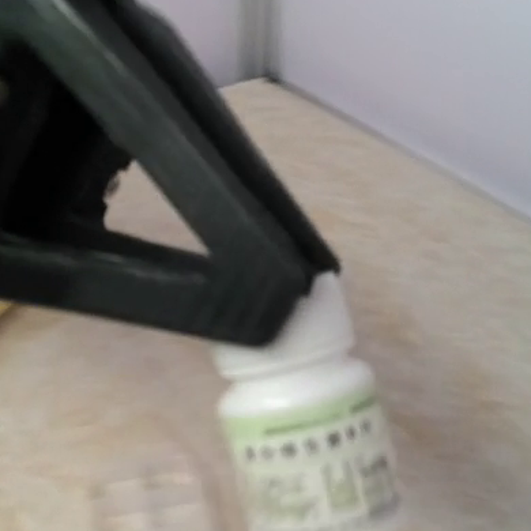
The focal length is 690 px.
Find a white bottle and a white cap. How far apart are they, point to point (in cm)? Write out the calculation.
White bottle: pixel (302, 417), depth ~ 11.4 cm
White cap: pixel (317, 331), depth ~ 11.5 cm
Offset across the image ~ 1.4 cm
Depth offset = 11.5 - 11.4 = 0.1 cm
Total distance = sqrt(offset across the image**2 + depth offset**2) = sqrt(1.4**2 + 0.1**2) = 1.4 cm
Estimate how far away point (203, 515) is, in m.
0.391
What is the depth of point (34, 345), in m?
0.506
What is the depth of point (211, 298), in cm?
11.1
